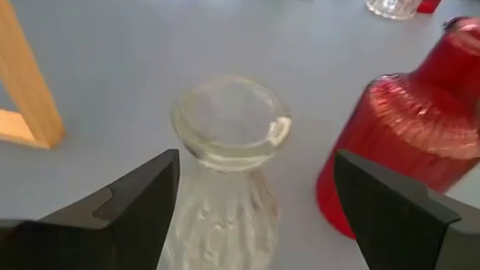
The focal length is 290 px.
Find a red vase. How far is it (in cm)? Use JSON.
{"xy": [425, 143], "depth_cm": 12.1}
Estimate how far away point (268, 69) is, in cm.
29.8
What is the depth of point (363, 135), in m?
0.14
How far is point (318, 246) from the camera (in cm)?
17.3
